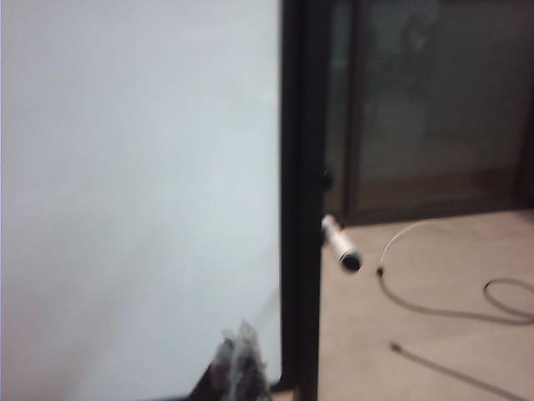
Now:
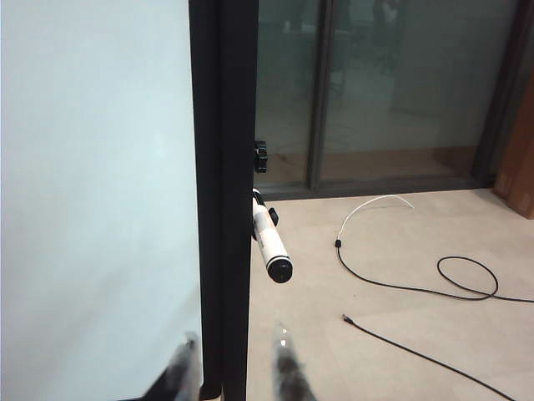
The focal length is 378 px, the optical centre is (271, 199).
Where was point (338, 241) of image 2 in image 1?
[380, 268]
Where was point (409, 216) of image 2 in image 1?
[451, 241]
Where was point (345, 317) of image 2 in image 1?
[392, 344]
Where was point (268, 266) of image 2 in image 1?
[340, 262]
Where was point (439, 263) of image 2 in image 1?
[486, 287]
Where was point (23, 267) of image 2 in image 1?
[146, 274]
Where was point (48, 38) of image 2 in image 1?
[177, 102]
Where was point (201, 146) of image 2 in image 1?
[281, 173]
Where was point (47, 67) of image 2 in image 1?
[175, 122]
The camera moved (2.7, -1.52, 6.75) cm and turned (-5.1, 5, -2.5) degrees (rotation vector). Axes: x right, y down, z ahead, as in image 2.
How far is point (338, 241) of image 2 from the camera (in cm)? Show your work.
Match in image 1: (380, 268)
Lens distortion: small
Corrected for the turn = (380, 268) rotated by (5.1, -5, 2.5) degrees = (342, 236)
Parallax in y = 236 − 241 = -5 px, too small to triangulate
Depth ≈ 173.5 cm
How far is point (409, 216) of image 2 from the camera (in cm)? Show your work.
Match in image 1: (451, 241)
Lens distortion: small
Corrected for the turn = (451, 241) rotated by (5.1, -5, 2.5) degrees = (410, 213)
Parallax in y = 213 − 216 = -3 px, too small to triangulate
Depth ≈ 200.6 cm
